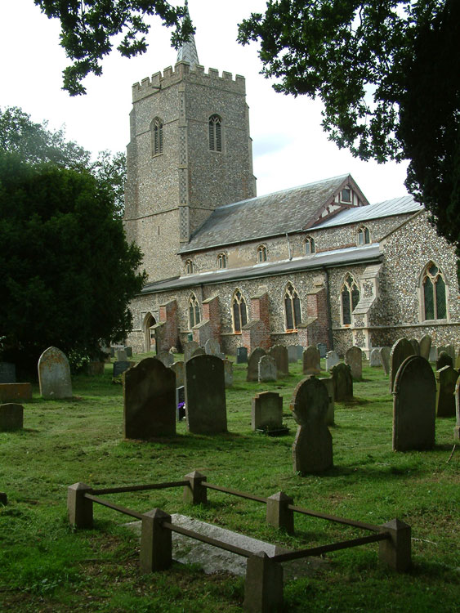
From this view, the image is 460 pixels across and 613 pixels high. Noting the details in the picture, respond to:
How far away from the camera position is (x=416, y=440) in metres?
7.76

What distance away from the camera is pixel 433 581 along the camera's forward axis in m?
3.98

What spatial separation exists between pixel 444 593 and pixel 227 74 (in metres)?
46.4

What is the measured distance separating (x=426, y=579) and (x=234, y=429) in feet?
20.1

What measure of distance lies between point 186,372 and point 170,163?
3746 cm

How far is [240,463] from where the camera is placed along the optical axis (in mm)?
7512

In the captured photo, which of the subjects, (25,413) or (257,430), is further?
(25,413)

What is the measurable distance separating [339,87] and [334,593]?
27.7 ft

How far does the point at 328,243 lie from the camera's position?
3253 cm

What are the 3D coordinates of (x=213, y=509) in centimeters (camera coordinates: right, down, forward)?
(-15, 188, 563)

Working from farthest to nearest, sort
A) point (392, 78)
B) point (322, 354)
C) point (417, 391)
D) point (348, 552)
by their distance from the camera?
point (322, 354), point (392, 78), point (417, 391), point (348, 552)

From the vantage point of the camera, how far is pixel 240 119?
46594 mm

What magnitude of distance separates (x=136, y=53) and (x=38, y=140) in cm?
3103

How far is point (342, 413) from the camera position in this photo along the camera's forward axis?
11336 mm

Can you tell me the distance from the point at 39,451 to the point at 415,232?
68.1 feet

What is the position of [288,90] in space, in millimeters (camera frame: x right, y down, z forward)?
(973, -3625, 10203)

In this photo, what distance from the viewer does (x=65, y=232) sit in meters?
18.1

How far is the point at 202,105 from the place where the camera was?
44.6m

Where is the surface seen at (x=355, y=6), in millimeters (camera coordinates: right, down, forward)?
(1849, -4442, 9000)

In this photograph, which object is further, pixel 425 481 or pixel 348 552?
pixel 425 481

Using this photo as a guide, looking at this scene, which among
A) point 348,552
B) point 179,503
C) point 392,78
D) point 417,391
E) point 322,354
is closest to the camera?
point 348,552

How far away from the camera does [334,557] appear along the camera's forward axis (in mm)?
4430

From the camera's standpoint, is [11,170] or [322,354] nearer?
[11,170]
